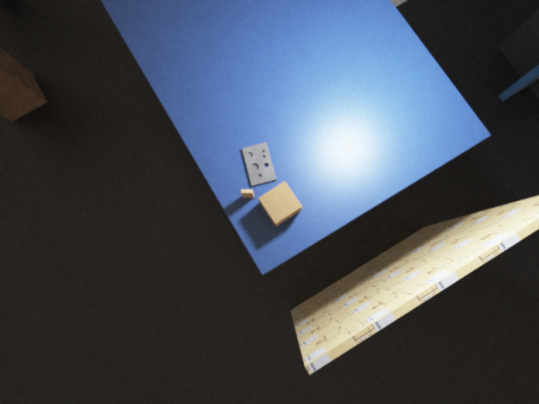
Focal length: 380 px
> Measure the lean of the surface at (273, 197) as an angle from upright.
About 90 deg.
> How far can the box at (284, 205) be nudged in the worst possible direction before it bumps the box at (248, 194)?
About 21 mm.
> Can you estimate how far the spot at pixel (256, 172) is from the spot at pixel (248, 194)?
About 90 mm.
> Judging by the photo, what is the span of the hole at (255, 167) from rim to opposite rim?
About 23 mm.
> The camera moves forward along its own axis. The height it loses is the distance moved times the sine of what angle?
About 80 deg.
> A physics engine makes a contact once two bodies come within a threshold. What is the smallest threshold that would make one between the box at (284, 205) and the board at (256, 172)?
About 29 mm.
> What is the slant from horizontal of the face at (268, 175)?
About 0 deg.
